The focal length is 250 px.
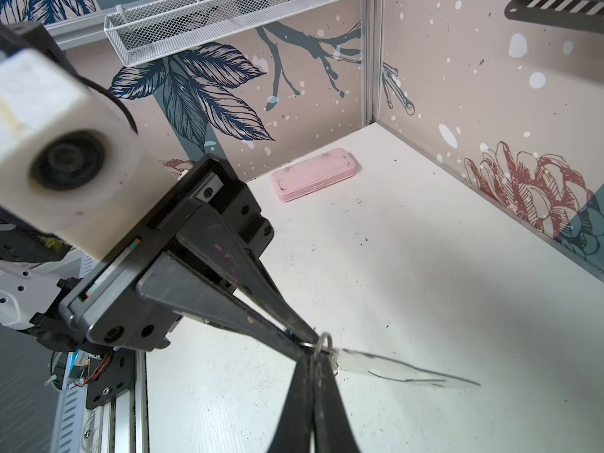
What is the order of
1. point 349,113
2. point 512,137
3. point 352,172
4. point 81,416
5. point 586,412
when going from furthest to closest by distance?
point 349,113 → point 352,172 → point 512,137 → point 81,416 → point 586,412

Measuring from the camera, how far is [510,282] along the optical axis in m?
0.408

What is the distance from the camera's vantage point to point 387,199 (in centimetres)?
56.8

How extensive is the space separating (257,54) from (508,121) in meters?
0.537

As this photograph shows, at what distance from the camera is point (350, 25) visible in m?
0.628

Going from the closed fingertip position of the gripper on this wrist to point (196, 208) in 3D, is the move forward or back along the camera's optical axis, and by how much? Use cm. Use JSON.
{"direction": "forward", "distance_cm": 3.1}

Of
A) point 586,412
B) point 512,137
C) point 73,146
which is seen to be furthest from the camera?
point 512,137

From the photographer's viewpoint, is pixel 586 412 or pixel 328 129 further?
pixel 328 129

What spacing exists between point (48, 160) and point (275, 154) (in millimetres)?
721

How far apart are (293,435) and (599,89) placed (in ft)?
1.790

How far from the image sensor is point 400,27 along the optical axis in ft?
1.905

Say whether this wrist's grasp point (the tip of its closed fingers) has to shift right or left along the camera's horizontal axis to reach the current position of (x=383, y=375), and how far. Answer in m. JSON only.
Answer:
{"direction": "right", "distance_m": 0.114}

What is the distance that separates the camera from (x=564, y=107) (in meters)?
0.374

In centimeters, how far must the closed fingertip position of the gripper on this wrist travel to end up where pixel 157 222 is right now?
10.1

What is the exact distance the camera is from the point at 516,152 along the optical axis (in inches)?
18.26

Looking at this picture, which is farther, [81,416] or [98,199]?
[81,416]

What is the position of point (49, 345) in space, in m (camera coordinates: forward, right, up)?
(0.378, -0.357, -0.157)

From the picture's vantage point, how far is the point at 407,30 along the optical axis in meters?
0.565

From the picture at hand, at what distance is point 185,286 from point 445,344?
1.308 ft

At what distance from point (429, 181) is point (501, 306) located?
285 millimetres

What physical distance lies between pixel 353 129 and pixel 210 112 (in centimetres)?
44.4

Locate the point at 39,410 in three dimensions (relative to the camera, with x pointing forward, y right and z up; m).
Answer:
(0.434, -0.425, -0.278)

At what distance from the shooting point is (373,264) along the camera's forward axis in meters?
0.476

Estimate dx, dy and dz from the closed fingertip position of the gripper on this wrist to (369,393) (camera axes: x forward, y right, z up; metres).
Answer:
(0.263, 0.092, -0.170)

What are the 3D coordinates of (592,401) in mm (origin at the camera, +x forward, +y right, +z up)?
(305, 364, -205)

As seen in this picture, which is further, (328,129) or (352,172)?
(328,129)

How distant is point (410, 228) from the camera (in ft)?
1.667
